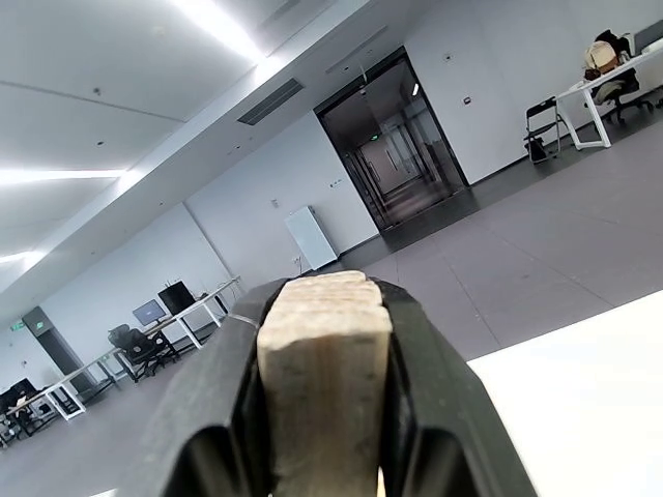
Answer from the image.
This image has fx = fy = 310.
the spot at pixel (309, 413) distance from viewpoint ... 6.4 cm
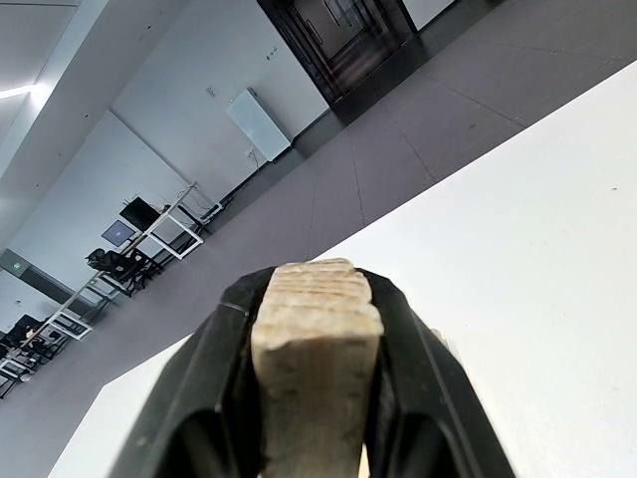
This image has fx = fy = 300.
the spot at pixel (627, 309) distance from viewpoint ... 19.2 cm
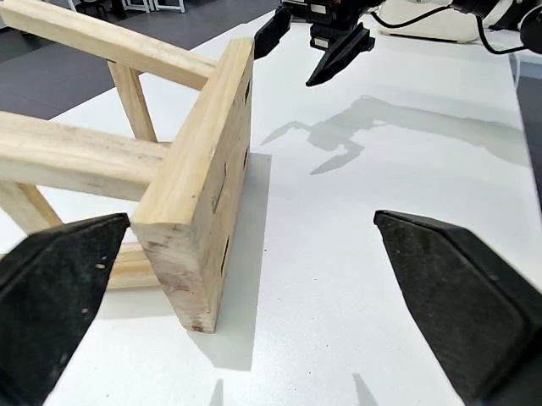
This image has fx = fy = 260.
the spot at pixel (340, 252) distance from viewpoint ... 24.3 cm
